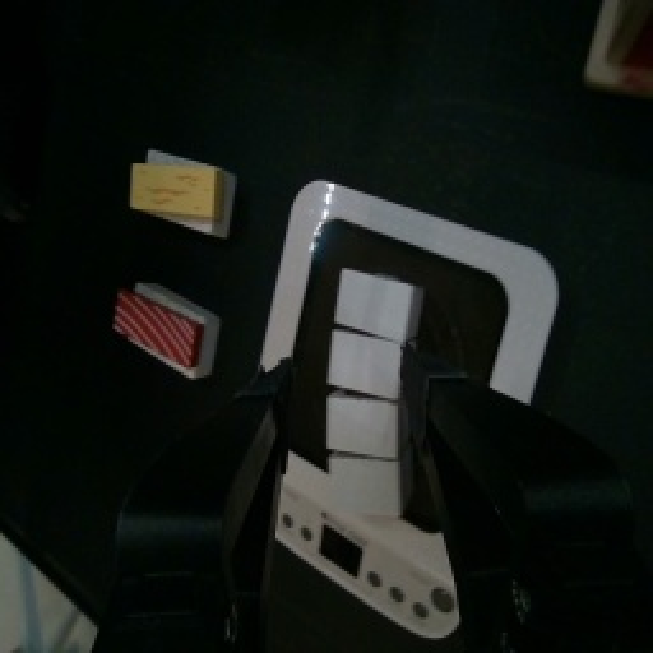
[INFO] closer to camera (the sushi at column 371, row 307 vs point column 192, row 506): point column 192, row 506
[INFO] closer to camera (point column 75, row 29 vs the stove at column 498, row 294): the stove at column 498, row 294
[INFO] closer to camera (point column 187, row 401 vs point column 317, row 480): point column 317, row 480
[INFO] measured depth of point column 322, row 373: 25.4 centimeters
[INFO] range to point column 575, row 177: 21.6 centimeters
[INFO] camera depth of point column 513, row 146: 22.7 centimeters
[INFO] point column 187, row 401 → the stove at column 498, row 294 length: 24.1 centimeters
